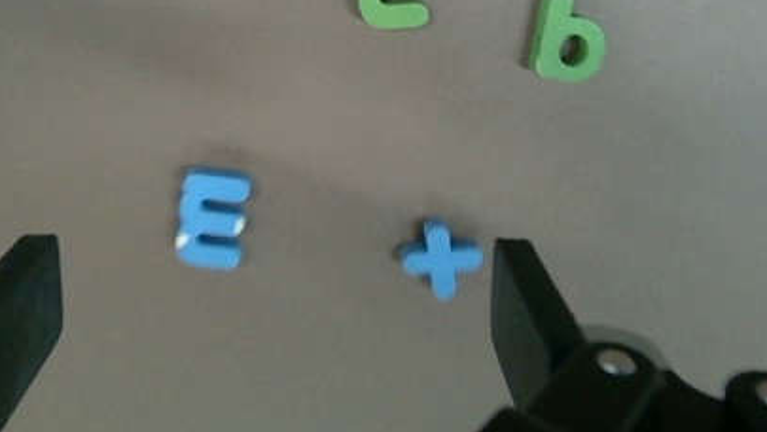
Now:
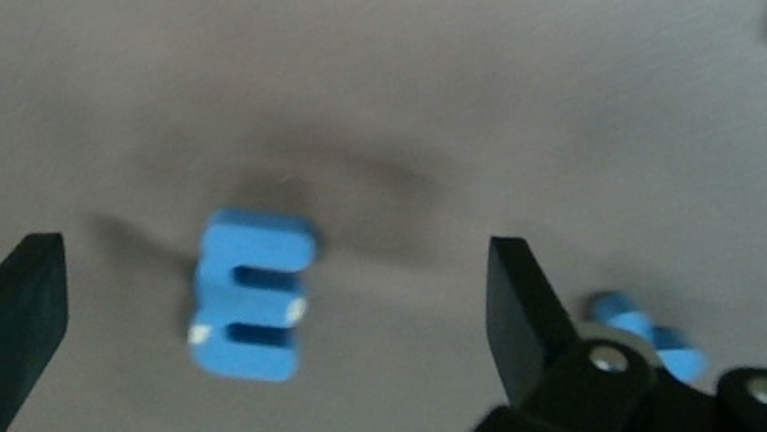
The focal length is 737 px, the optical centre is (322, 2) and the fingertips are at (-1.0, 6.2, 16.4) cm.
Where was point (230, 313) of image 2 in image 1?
[199, 228]
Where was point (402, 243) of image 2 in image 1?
[305, 186]
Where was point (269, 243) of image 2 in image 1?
[224, 186]
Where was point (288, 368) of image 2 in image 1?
[236, 261]
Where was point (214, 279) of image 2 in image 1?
[190, 208]
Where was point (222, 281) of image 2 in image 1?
[195, 209]
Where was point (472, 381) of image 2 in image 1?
[349, 271]
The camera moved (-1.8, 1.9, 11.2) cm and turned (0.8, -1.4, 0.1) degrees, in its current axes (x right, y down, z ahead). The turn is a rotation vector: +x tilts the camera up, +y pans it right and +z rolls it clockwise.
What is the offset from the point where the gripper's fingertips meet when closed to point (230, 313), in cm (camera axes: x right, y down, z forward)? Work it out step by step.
Match in image 1: (199, 228)
Lens distortion: small
With the camera's turn undone = (199, 228) rotated by (-0.8, 1.4, -0.1) degrees = (217, 239)
Shift in y = 239 − 313 = -74 px
Pixels from centre = 239 − 2 = 237 px
Depth = (focal length × move down − pixels from centre × move ahead) / shift = (737 × 1.9 − 237 × 11.2) / (-74) = (1400.3 − 2654.4) / (-74) = -1254.1 / (-74) = 16.9 cm
Right of the camera = (x − centre x) × depth / focal length = (230 − 322) × 16.9 / 737 = -2.1 cm
Down from the camera = (y − centre y) × depth / focal length = (313 − 2) × 16.9 / 737 = 7.1 cm
Offset = (right, down, depth) − fingertips = (-2.1, 7.1, 16.9) − (-1.0, 6.2, 16.4) = (-1.1, 0.9, 0.5) cm
Between the fingers? yes
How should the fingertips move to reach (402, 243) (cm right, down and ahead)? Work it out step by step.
Match in image 1: (305, 186)
Lens distortion: small
With the camera's turn undone = (305, 186) rotated by (-0.8, 1.4, -0.1) degrees = (323, 197)
Shift in x = 323 − 402 = -79 px
Pixels from centre = 323 − 322 = 1 px
Depth = (focal length × move right − pixels from centre × move ahead) / shift = (737 × (-1.8) − 1 × 11.2) / (-79) = (-1326.6 − 11.2) / (-79) = -1337.8 / (-79) = 16.9 cm
Right of the camera = (x − centre x) × depth / focal length = (402 − 322) × 16.9 / 737 = 1.8 cm
Down from the camera = (y − centre y) × depth / focal length = (243 − 2) × 16.9 / 737 = 5.5 cm
Offset = (right, down, depth) − fingertips = (1.8, 5.5, 16.9) − (-1.0, 6.2, 16.4) = (2.8, -0.7, 0.5) cm
Between the fingers? maybe
